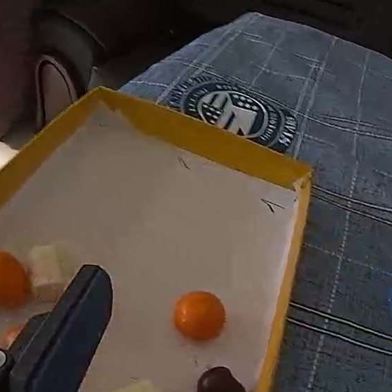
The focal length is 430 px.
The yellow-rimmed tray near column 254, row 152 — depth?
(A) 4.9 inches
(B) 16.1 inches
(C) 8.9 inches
(B) 16.1 inches
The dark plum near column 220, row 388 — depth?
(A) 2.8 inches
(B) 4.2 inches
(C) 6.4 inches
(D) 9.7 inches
(D) 9.7 inches
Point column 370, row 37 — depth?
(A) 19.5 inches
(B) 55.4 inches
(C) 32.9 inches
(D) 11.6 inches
(B) 55.4 inches
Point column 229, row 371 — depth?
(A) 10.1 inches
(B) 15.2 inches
(A) 10.1 inches
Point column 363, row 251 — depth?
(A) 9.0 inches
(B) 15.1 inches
(B) 15.1 inches
